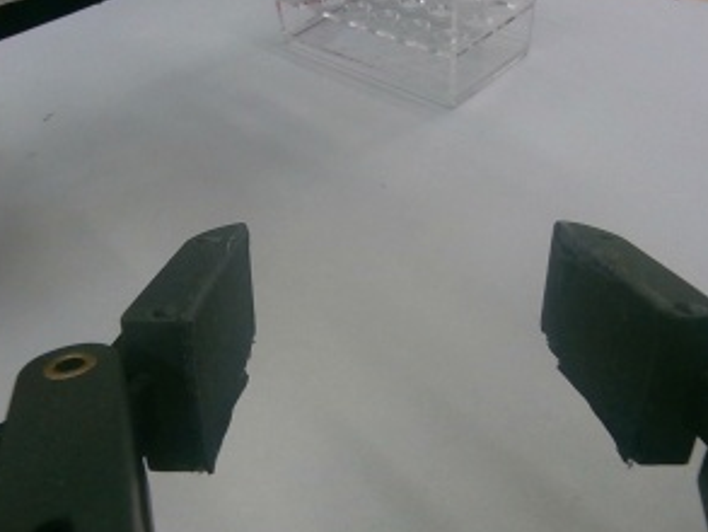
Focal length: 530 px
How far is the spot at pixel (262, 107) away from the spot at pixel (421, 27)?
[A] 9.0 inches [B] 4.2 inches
[B] 4.2 inches
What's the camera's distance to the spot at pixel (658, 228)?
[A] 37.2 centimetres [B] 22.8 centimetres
[B] 22.8 centimetres
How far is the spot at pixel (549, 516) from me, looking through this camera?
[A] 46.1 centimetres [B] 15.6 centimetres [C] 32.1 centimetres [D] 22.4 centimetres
[B] 15.6 centimetres
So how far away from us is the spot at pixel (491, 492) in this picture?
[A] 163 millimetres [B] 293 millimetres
[A] 163 millimetres
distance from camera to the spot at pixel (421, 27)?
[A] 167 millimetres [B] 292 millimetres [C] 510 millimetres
[B] 292 millimetres
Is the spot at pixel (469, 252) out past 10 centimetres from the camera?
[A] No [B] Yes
[B] Yes
